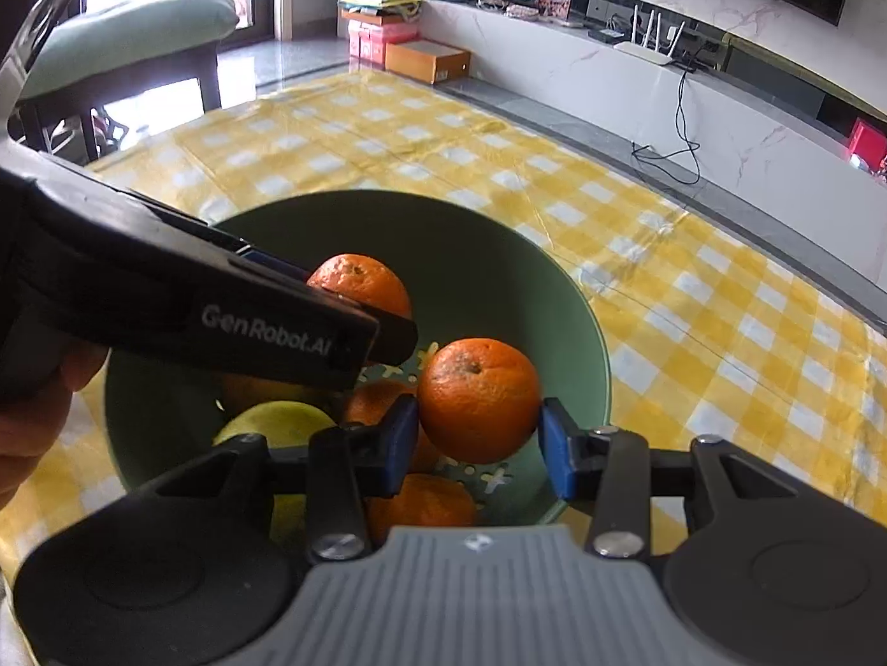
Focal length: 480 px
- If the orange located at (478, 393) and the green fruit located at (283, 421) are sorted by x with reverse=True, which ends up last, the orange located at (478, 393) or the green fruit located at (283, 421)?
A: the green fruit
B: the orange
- A: the green fruit
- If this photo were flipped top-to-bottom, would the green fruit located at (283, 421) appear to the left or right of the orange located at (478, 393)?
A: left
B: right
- A: left
